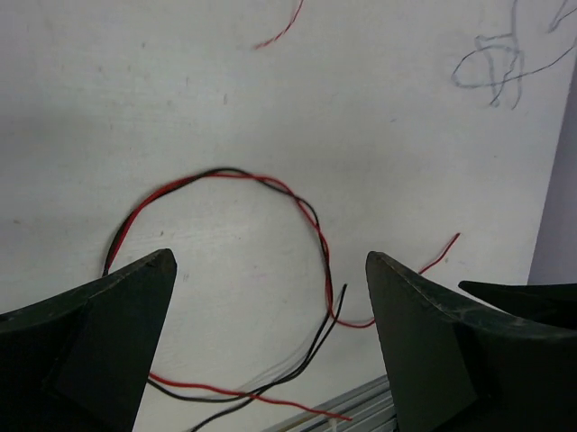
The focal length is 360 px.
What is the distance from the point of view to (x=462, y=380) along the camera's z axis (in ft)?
0.23

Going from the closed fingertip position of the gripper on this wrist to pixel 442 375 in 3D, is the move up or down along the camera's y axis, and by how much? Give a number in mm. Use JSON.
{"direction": "down", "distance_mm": 19}

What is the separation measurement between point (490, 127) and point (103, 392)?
0.54 metres

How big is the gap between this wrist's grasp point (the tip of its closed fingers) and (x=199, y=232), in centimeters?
16.5

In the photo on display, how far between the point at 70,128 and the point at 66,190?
0.139 ft

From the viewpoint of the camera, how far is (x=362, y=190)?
1.269 ft

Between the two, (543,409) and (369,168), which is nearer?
(543,409)

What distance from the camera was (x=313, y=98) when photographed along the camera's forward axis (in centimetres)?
32.8

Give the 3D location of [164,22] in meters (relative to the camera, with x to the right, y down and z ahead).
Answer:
(-0.083, -0.141, 0.250)

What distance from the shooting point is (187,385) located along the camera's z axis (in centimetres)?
32.8

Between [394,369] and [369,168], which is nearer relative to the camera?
[394,369]

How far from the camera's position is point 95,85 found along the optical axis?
0.24m

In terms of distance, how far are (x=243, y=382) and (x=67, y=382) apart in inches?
12.35

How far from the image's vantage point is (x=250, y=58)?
28.8 cm

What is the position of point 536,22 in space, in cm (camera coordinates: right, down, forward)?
(35.1, -27.2, 48.3)

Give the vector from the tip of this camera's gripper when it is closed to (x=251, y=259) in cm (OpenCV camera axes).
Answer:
(-2.3, 2.1, 18.4)

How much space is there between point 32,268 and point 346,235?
0.936ft

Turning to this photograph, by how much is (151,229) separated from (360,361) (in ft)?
1.05

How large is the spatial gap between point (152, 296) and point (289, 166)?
22.4 centimetres

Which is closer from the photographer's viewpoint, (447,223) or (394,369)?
(394,369)

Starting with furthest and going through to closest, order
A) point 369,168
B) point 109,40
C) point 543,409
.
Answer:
point 369,168, point 109,40, point 543,409

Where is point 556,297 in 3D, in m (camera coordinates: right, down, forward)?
(0.220, 0.063, 0.280)

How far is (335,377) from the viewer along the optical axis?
437 millimetres

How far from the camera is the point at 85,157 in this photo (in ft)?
0.80

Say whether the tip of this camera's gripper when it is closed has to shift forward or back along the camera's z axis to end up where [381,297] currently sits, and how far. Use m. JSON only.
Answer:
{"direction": "back", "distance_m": 0.022}

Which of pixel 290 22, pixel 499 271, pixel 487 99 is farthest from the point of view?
pixel 499 271

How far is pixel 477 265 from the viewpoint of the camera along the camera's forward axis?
0.55m
